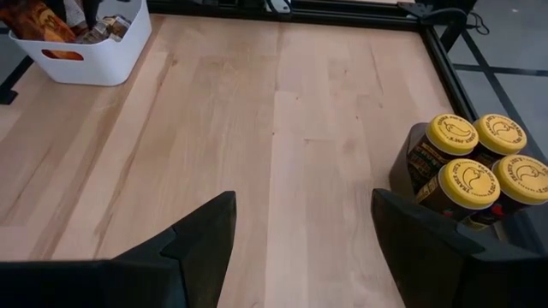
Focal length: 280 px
**Reading the camera's view from left to right, is the gripper reached after the yellow-lidded jar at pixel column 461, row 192?**
No.

**Which side of the image has the yellow-lidded jar in it, left or right?**
Right.

**If someone accidentally deleted half the image and the yellow lid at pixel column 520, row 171 vanished, which half went, right or left?**
Right.

